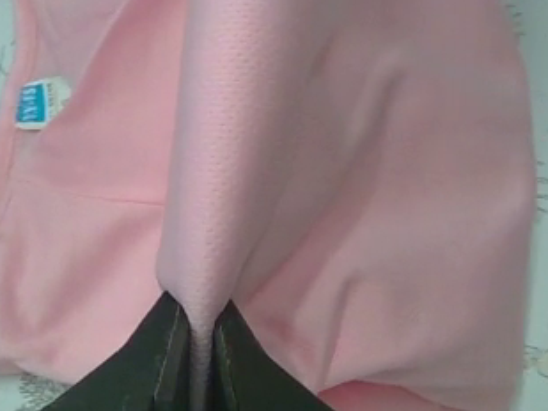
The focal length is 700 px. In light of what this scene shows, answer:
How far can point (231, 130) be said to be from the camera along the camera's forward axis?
0.472 feet

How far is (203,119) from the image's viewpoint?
14.6cm

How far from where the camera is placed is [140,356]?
0.103 meters

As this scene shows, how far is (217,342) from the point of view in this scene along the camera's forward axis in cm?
11.7

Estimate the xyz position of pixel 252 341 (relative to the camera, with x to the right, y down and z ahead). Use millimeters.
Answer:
(-4, 22, 113)

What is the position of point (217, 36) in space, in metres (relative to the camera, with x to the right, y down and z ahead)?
(-0.012, -0.035, 0.146)

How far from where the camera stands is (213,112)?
0.146 m

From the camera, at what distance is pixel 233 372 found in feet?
0.325

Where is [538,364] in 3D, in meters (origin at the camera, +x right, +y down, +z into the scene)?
(0.090, 0.055, 0.247)

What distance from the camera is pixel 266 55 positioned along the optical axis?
0.144 metres

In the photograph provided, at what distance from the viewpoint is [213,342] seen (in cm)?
12.3

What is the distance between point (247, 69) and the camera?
5.68 inches
